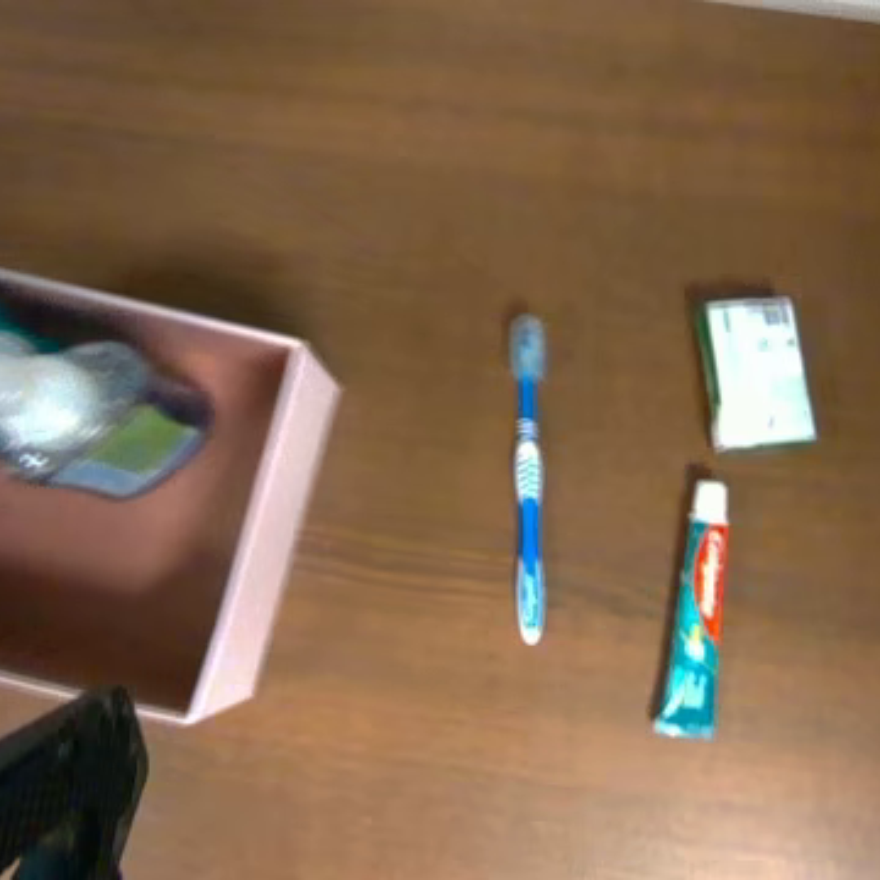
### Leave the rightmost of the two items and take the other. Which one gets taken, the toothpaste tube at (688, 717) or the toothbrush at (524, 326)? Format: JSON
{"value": "the toothbrush"}

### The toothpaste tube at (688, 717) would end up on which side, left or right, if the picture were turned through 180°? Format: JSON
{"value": "left"}

